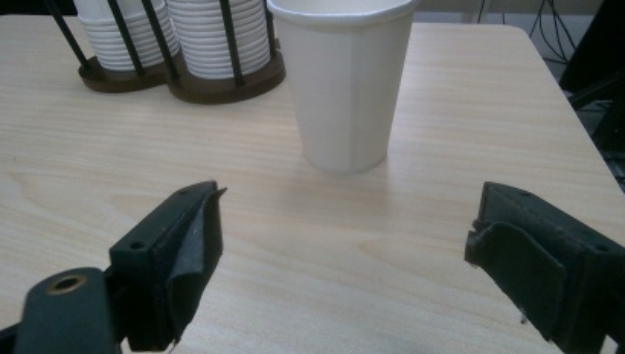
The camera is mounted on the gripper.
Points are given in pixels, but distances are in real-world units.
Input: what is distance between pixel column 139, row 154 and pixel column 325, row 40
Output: 16 cm.
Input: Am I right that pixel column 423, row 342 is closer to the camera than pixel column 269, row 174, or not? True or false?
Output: True.
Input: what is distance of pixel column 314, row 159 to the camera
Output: 20 cm.
